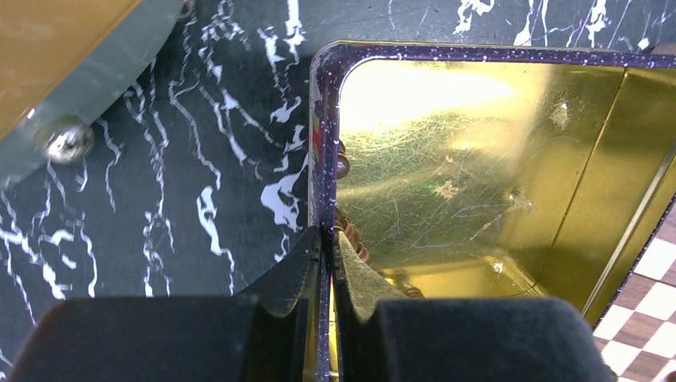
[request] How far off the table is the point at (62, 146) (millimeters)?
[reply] 63 mm
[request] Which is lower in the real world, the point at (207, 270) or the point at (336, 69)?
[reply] The point at (207, 270)
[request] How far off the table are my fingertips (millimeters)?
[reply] 94 mm
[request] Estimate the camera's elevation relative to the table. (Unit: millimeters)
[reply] 229 mm
